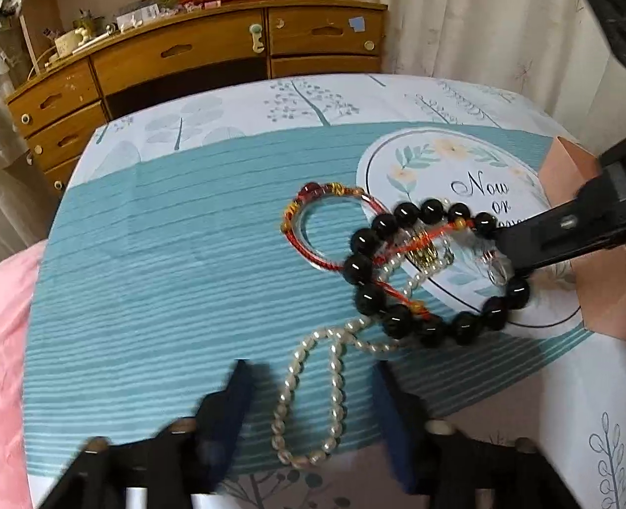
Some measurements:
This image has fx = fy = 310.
[request] Compute the depth of the wooden dresser near (x=191, y=60) in camera coordinates. Measure in centimetres.
[reply] 67.0 centimeters.
[request] Along the viewing direction, how far away is the spot at (x=292, y=44)? Measure in centimetres.
[reply] Roughly 71.2 centimeters.
[request] What's the depth of the spot at (x=352, y=304) in this frame? Measure in centimetres.
[reply] Close to 14.3 centimeters.
[request] Can you tell how far the spot at (x=124, y=214) is from the camera? Measure in centimetres.
[reply] About 18.2 centimeters from the camera.
[request] Checking: how far is the spot at (x=326, y=233) from my camera right now? Measure in centimetres.
[reply] I'd say 17.0 centimeters.
[request] Who's farther from the camera here, the spot at (x=291, y=441) or the spot at (x=73, y=133)?
[reply] The spot at (x=73, y=133) lies farther out.
[request] I want to know how far the spot at (x=225, y=356) is from the camera. Measure in centimetres.
[reply] About 12.6 centimeters from the camera.
[request] Calculate the distance from the spot at (x=73, y=133) to the wooden dresser near (x=191, y=60). Measure in centimetres.
[reply] Best guess: 43.3 centimeters.
